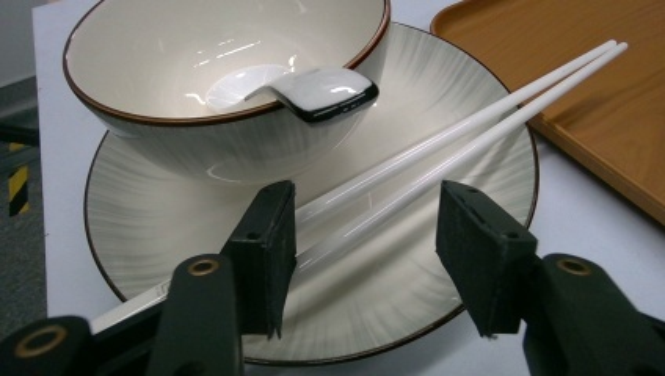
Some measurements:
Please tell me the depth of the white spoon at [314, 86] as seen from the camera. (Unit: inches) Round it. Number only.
3
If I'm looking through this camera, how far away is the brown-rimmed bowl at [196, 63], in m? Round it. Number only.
0.16
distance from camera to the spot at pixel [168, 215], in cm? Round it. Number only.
15
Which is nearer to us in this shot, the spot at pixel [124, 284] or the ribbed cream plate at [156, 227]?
spot at pixel [124, 284]
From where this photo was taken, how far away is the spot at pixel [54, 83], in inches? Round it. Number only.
9
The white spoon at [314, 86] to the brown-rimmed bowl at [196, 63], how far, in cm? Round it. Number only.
11
